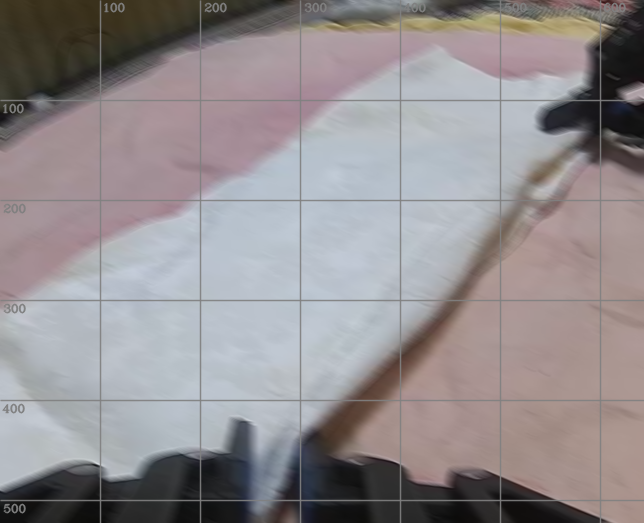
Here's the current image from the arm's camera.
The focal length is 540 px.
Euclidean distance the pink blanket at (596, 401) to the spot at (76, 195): 38.6 centimetres.
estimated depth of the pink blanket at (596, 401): 15.5 centimetres.
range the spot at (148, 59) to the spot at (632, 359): 149.7 centimetres.
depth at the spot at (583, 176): 26.4 centimetres.
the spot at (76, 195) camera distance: 39.9 centimetres.
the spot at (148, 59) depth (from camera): 140.1 centimetres.
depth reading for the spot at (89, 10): 133.2 centimetres.
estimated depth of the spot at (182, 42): 149.2 centimetres.
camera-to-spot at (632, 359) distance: 16.5 centimetres.
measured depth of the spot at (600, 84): 24.9 centimetres.
